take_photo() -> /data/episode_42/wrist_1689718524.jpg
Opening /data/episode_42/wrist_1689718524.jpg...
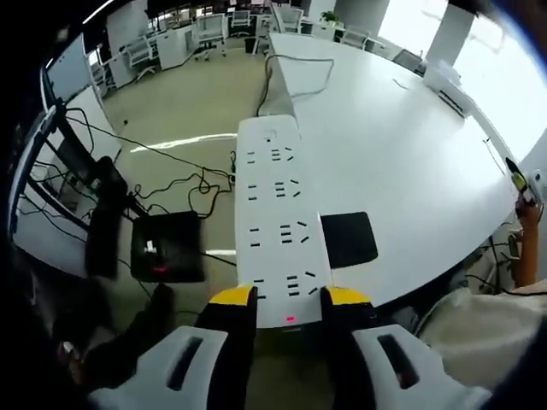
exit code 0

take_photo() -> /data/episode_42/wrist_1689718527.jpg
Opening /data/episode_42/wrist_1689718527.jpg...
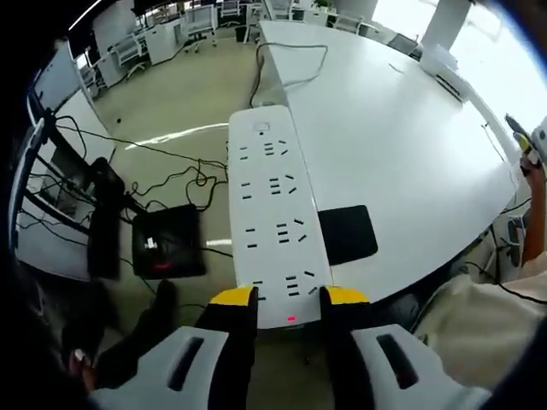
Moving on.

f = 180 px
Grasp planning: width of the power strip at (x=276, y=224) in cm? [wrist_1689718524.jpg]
7
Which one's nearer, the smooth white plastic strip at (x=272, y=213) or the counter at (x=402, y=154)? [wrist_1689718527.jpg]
smooth white plastic strip
